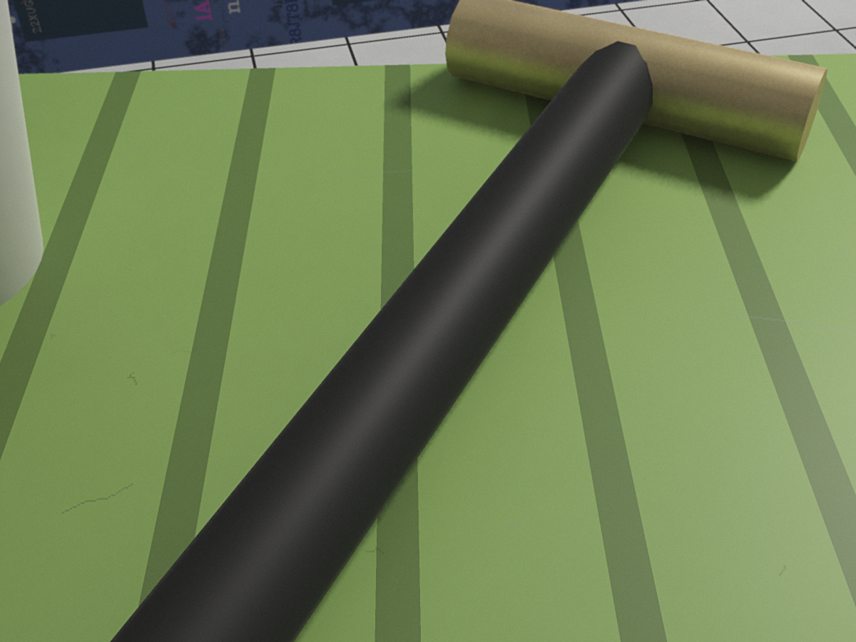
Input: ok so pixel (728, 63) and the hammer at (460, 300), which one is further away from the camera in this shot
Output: Pixel (728, 63)
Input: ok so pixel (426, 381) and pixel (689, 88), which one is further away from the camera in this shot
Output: Pixel (689, 88)
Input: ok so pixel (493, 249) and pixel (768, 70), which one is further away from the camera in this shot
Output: Pixel (768, 70)
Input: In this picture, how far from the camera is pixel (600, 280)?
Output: Approximately 261 mm
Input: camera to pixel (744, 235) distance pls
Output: Approximately 274 mm
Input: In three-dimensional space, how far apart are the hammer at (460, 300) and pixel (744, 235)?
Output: Approximately 96 mm
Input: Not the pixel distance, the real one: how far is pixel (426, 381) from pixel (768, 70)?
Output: Approximately 148 mm
